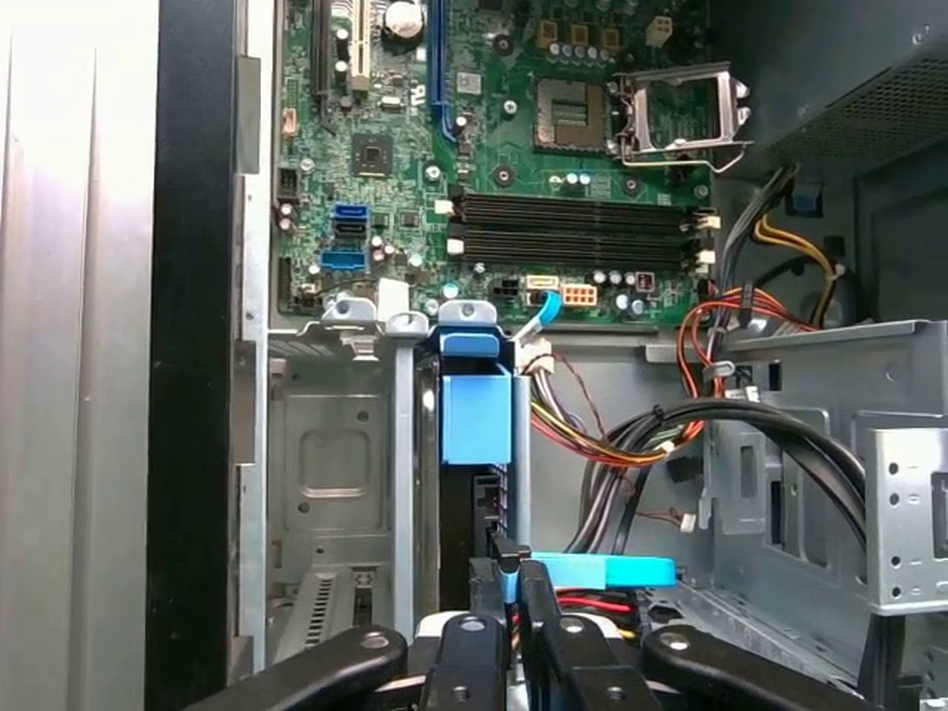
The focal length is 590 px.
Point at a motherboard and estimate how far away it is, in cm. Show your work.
Pixel: (452, 166)
Endpoints: (279, 162), (699, 162)
Apparent span = 699 − 279 = 420 px
Real span ≈ 23.1 cm
Distance from the camera = focal length × real span / apparent span = 590 × 23.1 / 420 = 32.5 cm
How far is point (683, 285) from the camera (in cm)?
34.2
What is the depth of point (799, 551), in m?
0.285
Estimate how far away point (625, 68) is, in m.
0.341
